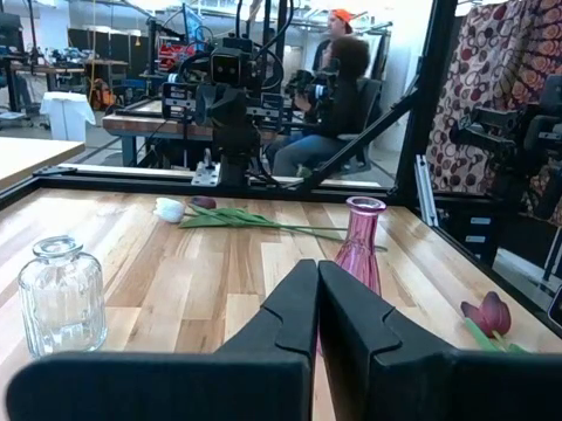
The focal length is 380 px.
Prompt: Depth check: which is nearer the camera, pixel (210,374) or pixel (100,193)?
A. pixel (100,193)
B. pixel (210,374)
Response: B

Prompt: How far apart, point to point, are pixel (112,323) and pixel (205,328)?
A. 0.028 m
B. 0.042 m
C. 0.091 m
D. 0.062 m
Response: C

Prompt: Distance, pixel (29,228) to pixel (1,220)?
A. 0.160 m
B. 0.114 m
C. 0.057 m
D. 0.081 m
Response: C

Prompt: Next: depth of pixel (29,228) minus depth of pixel (205,328).
A. 0.361 m
B. 0.174 m
Response: B

Prompt: Could you work out the distance between pixel (100,193) and pixel (210,374)?
A. 1.204 m
B. 0.762 m
Response: B

